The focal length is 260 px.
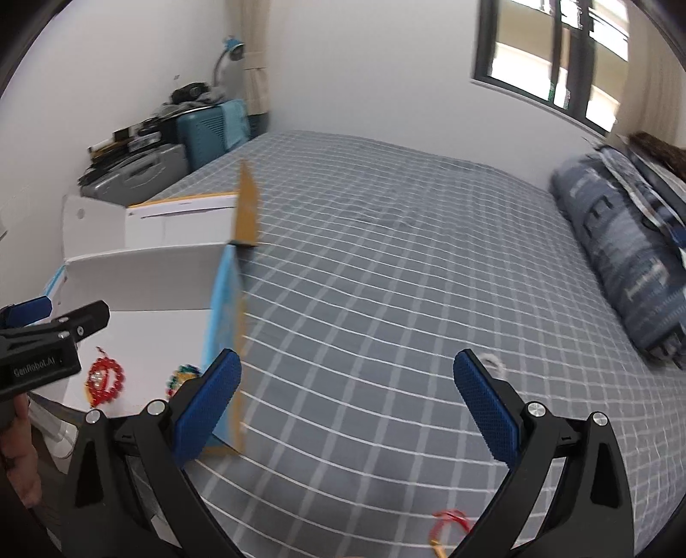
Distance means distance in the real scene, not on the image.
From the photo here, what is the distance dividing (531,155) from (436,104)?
47.4 centimetres

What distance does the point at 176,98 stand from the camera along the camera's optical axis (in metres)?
0.77

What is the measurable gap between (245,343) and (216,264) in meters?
0.12

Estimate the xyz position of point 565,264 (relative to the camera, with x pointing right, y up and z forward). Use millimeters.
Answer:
(637, 43, 592)

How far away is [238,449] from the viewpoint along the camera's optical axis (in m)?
0.21

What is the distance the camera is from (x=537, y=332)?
15.41 inches

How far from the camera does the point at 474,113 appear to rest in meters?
0.86

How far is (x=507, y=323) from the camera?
40.7cm

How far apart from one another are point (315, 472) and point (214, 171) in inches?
39.25

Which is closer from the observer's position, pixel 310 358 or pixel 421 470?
pixel 421 470

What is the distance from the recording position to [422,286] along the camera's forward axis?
466 millimetres

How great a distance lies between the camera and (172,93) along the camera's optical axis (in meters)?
0.76

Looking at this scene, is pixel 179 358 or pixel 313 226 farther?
pixel 313 226

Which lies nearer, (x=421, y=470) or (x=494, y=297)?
(x=421, y=470)

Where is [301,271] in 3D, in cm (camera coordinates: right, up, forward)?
(-8.7, 1.4, 46.6)

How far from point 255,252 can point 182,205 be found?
0.21 metres

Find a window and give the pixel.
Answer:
[558, 56]

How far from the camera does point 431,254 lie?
0.56m

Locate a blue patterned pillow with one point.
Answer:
(630, 258)
